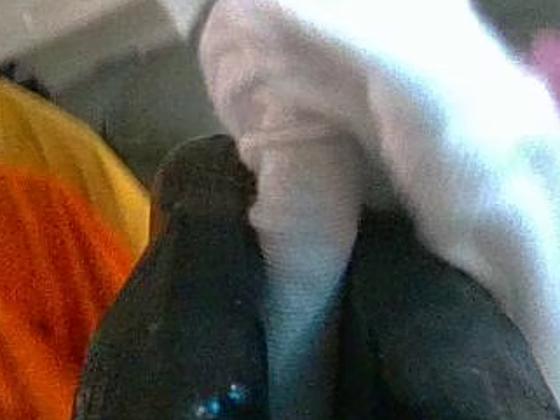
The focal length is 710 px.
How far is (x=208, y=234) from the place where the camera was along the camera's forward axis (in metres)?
0.068

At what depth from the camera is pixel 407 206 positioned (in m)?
0.069

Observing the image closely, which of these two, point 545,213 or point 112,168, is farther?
point 112,168

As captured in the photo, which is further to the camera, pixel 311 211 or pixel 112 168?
pixel 112 168

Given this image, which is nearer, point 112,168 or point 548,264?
point 548,264

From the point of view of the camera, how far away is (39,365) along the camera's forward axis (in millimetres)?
785

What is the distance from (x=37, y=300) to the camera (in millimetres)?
772

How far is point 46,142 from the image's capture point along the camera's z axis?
778 millimetres

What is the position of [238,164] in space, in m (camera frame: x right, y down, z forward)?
(-0.005, -0.005, 0.076)

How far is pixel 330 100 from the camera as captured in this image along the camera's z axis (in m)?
0.065

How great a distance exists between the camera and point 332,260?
2.69 inches

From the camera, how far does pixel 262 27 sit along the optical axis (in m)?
0.065

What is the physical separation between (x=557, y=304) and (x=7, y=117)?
80.2 cm

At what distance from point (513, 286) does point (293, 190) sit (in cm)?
2.2

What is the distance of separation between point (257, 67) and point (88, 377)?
0.032 meters

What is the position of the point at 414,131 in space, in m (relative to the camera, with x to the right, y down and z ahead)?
(0.012, -0.007, 0.063)

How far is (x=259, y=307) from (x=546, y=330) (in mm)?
28

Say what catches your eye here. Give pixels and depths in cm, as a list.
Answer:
- white cloth (365, 84): 6.3 cm
